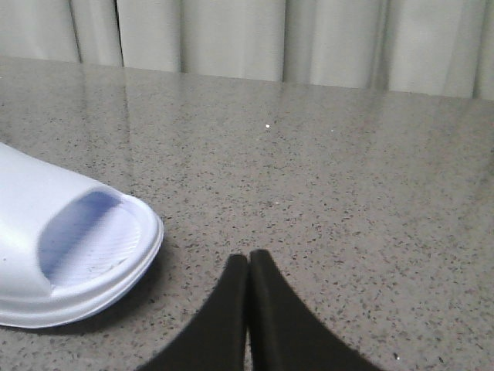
sideways move needed to align with the slipper at x=69, y=251? Answer: 92 millimeters to the left.
how far forward along the approach axis is the slipper at x=69, y=251 relative to the finger tips Answer: 73 millimeters.
